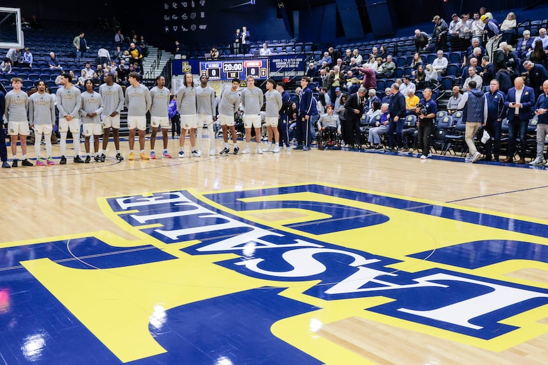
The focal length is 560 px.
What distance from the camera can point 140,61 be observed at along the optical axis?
74.4ft

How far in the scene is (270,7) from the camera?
25493mm

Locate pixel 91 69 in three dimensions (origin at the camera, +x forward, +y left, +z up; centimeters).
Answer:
(2012, 658, 407)

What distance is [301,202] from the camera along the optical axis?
6680 millimetres

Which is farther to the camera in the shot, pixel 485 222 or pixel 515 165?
pixel 515 165

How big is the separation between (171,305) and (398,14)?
19.5 metres

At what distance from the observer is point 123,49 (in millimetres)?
25034

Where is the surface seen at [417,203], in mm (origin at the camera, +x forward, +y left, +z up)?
(6586, -1670, -245)

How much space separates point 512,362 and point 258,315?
4.30 ft

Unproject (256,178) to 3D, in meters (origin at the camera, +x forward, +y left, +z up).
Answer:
(8.54, 0.26, 0.06)

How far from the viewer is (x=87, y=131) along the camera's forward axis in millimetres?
10446

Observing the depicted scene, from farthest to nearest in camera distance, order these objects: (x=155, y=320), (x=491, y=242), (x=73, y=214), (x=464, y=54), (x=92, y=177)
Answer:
(x=464, y=54) > (x=92, y=177) > (x=73, y=214) > (x=491, y=242) > (x=155, y=320)

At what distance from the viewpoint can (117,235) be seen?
198 inches

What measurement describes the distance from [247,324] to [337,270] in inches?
44.5

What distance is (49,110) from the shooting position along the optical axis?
9.86m

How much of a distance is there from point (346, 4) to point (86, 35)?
12.2m

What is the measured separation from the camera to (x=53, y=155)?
12.2m

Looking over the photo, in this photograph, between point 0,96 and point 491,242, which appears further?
point 0,96

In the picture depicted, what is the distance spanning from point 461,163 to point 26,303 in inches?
350

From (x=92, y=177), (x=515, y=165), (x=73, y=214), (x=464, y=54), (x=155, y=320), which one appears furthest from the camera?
(x=464, y=54)

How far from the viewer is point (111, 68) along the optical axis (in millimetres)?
19137

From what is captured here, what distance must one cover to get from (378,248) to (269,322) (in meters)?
1.79

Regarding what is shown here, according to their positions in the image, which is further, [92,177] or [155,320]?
[92,177]
